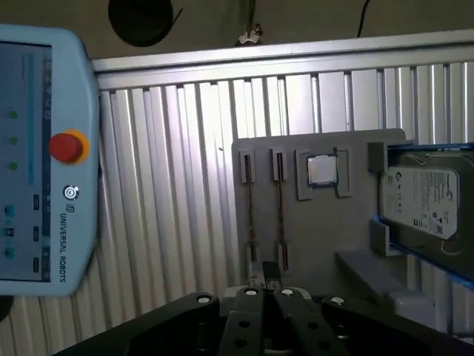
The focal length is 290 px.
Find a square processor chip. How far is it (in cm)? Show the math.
Location: (321, 170)
Edges: (321, 155), (323, 184)
Apparent size = sqrt((323 - 321)^2 + (184 - 155)^2) = 29 px
Actual size ≈ 3.4 cm
Distance from the camera = focal length * actual size / apparent size = 290 * 3.4 / 29 = 34.0 cm
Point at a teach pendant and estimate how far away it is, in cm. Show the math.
Location: (37, 149)
Edges: (49, 28), (49, 296)
Apparent size = 296 - 28 = 268 px
Actual size ≈ 29.1 cm
Distance from the camera = focal length * actual size / apparent size = 290 * 29.1 / 268 = 31.5 cm
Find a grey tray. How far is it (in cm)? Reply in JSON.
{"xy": [326, 236], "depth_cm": 35.3}
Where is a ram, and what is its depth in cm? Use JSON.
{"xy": [281, 216], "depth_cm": 34.8}
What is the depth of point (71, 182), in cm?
31.6
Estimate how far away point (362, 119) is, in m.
0.347
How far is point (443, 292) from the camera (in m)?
0.370
